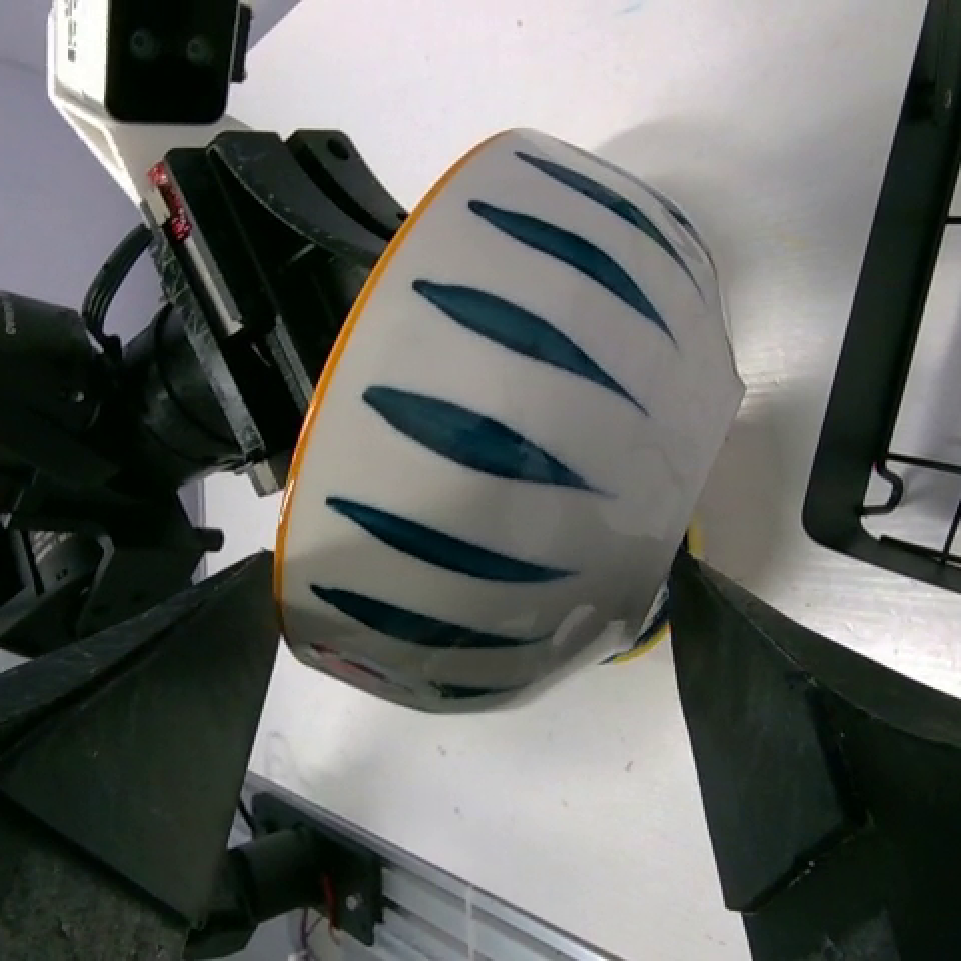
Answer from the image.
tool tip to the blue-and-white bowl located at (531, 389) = 5.5 cm.
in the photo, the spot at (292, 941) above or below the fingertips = Below.
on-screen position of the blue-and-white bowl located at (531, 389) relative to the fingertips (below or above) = Above.
